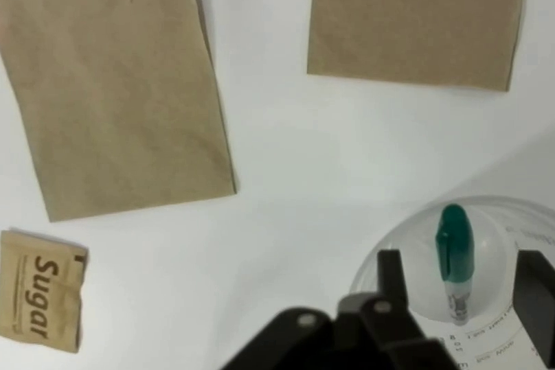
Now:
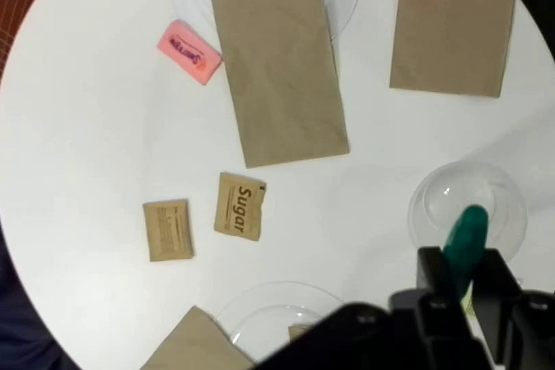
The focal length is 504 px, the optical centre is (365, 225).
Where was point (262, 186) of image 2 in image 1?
[79, 255]
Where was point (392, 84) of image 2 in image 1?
[313, 68]
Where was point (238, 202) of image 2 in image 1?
[33, 286]
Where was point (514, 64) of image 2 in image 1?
[535, 28]
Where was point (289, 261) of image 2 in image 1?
out of view
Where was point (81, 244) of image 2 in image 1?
out of view
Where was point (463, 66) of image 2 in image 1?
[441, 33]
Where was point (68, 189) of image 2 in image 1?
out of view
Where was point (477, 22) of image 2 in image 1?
out of view
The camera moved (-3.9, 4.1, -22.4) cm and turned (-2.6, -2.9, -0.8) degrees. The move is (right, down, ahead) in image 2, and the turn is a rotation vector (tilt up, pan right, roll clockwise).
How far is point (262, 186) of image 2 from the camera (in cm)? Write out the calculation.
In image 1: (79, 255)
Lens distortion: small
With the camera's turn undone = (79, 255) rotated by (2.6, 2.9, 0.8) degrees = (112, 228)
Disparity in x = 112 - 262 = -150 px
Pixels from centre = 112 - 365 = -253 px
Depth = (focal length * move right - pixels from centre * move ahead) / disparity = (504 * (-3.9) - (-253) * (-22.4)) / (-150) = (-1965.6 - 5667.2) / (-150) = -7632.8 / (-150) = 50.9 cm
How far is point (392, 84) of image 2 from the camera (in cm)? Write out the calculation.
In image 1: (313, 68)
Lens distortion: small
With the camera's turn undone = (313, 68) rotated by (2.6, 2.9, 0.8) degrees = (340, 43)
Disparity in x = 340 - 392 = -52 px
Pixels from centre = 340 - 365 = -25 px
Depth = (focal length * move right - pixels from centre * move ahead) / disparity = (504 * (-3.9) - (-25) * (-22.4)) / (-52) = (-1965.6 - 560) / (-52) = -2525.6 / (-52) = 48.6 cm
